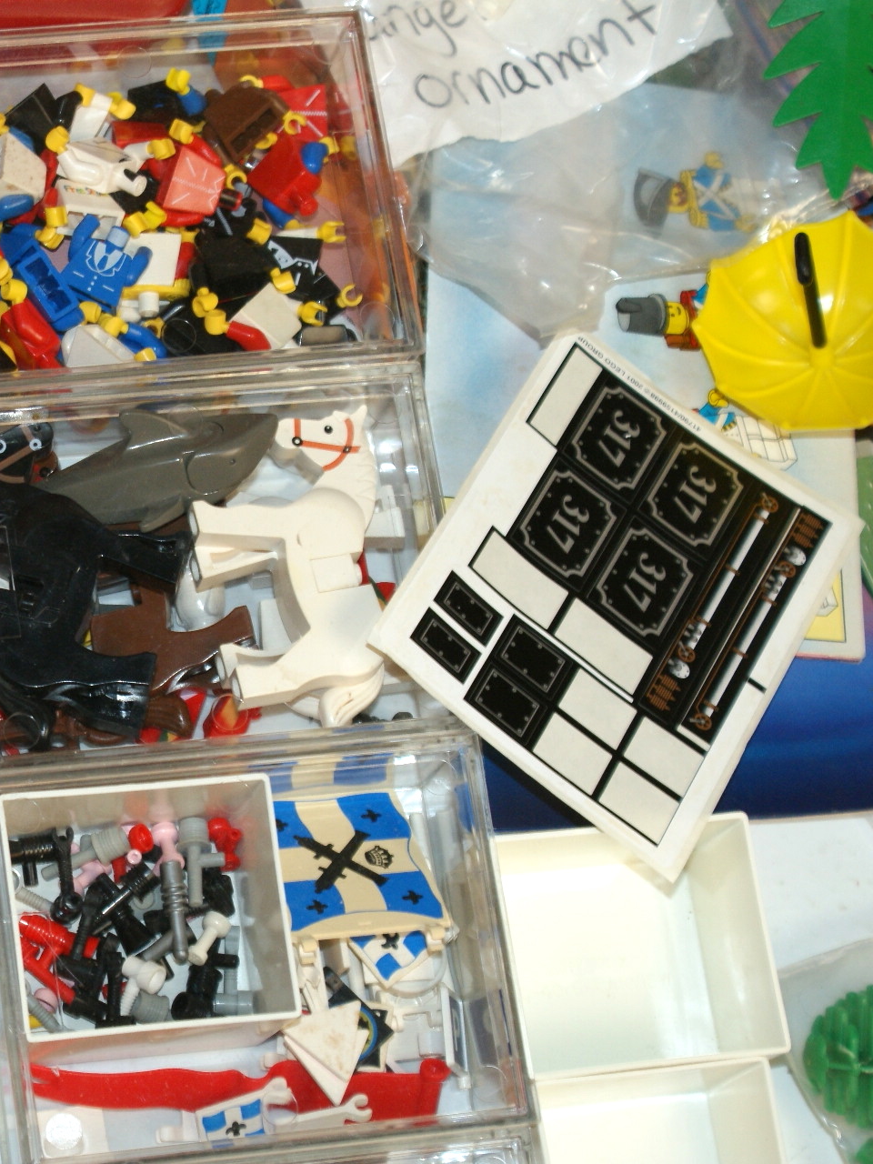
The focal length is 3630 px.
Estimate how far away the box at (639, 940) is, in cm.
82.1
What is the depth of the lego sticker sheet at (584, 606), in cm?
82.6
